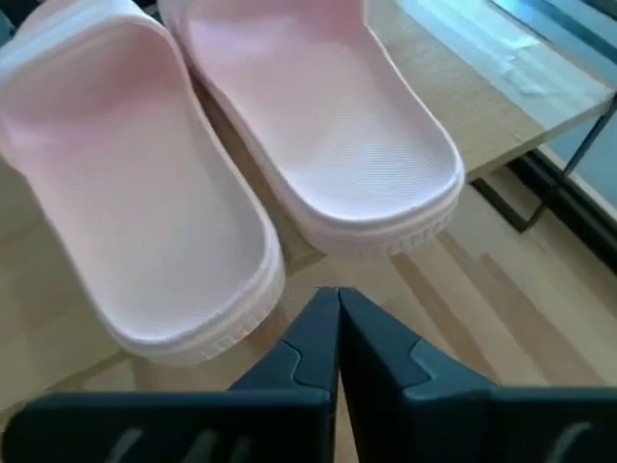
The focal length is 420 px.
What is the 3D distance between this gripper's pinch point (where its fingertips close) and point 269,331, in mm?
223

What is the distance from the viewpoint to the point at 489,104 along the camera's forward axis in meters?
0.221

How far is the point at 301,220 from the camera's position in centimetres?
16.3

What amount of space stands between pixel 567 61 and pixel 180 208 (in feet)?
0.728

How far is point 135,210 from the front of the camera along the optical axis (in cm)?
17.2

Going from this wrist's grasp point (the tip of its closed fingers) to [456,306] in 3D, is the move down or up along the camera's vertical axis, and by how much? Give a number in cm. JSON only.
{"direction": "down", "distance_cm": 3.9}

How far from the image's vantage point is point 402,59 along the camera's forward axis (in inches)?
9.63

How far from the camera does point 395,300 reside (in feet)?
1.068

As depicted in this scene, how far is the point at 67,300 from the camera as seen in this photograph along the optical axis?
0.591ft

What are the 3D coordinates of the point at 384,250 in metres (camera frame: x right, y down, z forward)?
(0.029, 0.007, 0.158)

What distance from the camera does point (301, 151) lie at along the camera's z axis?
18.3 cm

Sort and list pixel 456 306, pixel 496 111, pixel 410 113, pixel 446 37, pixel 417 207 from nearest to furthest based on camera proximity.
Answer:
pixel 417 207 < pixel 410 113 < pixel 496 111 < pixel 446 37 < pixel 456 306

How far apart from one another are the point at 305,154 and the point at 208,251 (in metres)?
0.060

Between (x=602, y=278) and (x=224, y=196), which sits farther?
(x=602, y=278)

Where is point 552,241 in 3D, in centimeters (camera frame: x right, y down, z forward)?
(19.7, 0.8, 33.8)

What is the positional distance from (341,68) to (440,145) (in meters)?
0.072

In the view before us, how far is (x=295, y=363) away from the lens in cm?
6.5

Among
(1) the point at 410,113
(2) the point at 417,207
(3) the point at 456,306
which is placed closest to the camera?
(2) the point at 417,207

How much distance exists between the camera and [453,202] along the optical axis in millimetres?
164

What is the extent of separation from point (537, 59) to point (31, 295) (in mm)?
287

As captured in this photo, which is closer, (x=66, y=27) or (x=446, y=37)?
(x=66, y=27)

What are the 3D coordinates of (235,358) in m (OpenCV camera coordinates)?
(-0.055, 0.096, 0.313)

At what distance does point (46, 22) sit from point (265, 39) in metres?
0.107

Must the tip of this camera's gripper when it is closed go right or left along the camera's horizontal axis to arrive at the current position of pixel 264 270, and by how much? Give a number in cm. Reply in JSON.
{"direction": "left", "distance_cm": 2.5}

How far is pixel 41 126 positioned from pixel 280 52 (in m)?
0.123

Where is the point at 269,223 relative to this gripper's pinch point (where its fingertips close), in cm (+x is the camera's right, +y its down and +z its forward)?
(-2.4, -2.2, 5.2)

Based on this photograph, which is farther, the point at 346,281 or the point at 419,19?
the point at 346,281
